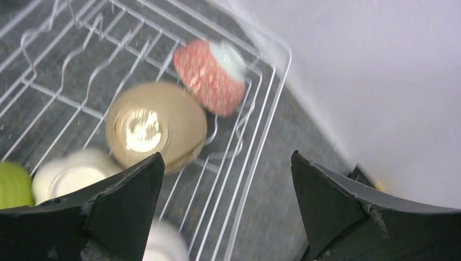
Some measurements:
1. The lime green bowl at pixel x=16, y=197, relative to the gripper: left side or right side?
Left
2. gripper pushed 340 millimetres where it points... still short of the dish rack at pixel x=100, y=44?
No
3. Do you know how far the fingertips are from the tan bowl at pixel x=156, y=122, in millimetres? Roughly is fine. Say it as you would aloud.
One hundred fourteen millimetres
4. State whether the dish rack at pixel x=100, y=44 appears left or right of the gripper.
Left
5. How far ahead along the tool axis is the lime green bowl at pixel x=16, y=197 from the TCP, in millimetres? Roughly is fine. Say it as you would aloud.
Twelve millimetres
